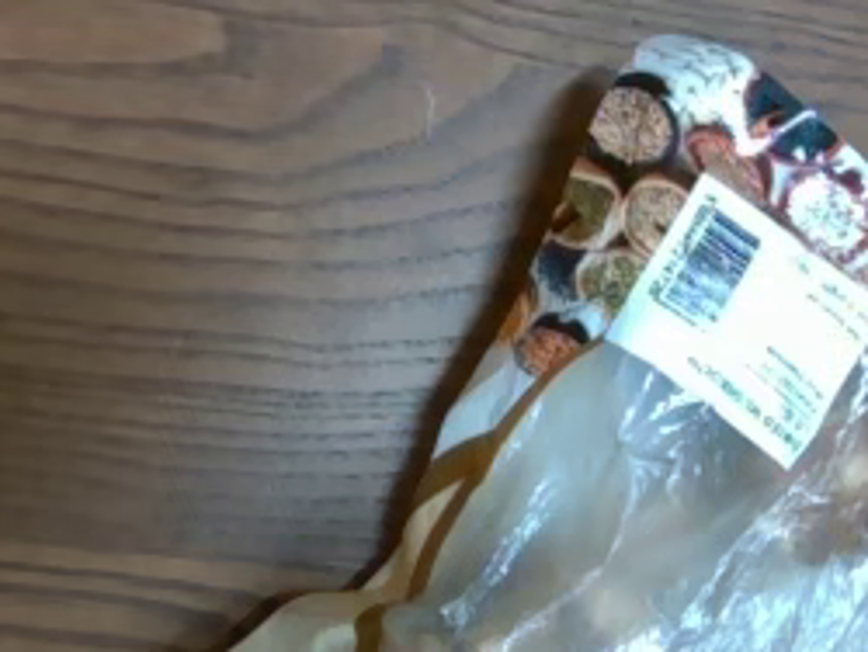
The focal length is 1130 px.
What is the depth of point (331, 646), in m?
0.24
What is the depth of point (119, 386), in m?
0.26
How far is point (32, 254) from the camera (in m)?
0.25
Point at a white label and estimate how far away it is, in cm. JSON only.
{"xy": [748, 320], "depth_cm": 21.6}
